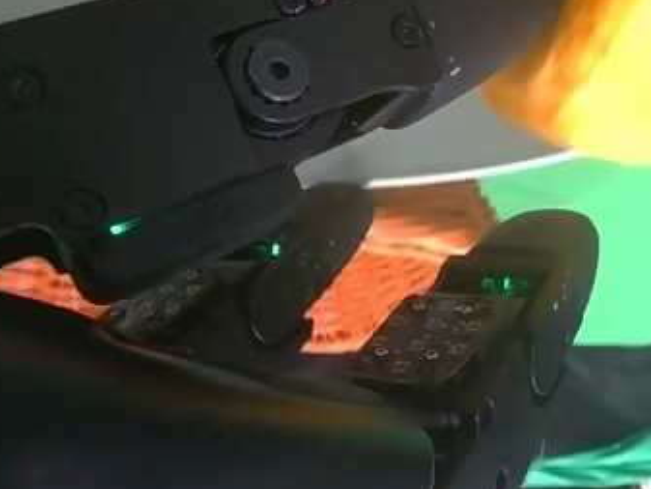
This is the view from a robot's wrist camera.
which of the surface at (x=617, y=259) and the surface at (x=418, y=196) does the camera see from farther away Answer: surface at (x=617, y=259)
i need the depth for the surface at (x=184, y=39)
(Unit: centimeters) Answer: 7.7
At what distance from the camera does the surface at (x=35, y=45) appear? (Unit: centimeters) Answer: 7.1
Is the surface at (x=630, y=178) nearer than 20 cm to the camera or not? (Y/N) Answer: N
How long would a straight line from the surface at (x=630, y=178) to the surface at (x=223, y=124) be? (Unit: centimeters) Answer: 35.3
